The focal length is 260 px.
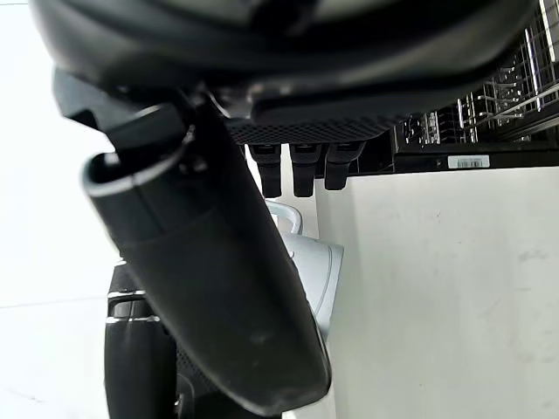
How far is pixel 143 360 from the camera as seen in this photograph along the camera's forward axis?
125 millimetres

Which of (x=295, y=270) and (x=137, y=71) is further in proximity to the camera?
(x=295, y=270)

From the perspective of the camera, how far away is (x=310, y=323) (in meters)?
0.08

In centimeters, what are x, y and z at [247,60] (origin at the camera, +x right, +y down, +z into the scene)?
(-0.6, -2.6, 4.5)

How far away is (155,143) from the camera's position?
0.05m

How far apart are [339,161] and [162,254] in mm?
104

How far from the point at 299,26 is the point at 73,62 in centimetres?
3.8

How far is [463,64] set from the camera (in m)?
0.05

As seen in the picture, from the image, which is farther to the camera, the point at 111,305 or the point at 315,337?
the point at 111,305

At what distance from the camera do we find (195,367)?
0.474 ft

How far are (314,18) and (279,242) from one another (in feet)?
0.15

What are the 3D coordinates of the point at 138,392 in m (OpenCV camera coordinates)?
(-0.068, 0.083, 0.123)

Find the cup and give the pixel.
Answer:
(322, 271)

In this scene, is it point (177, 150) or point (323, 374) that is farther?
point (323, 374)

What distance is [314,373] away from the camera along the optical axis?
0.08 metres

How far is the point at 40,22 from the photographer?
41 mm

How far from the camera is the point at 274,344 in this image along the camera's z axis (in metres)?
0.07
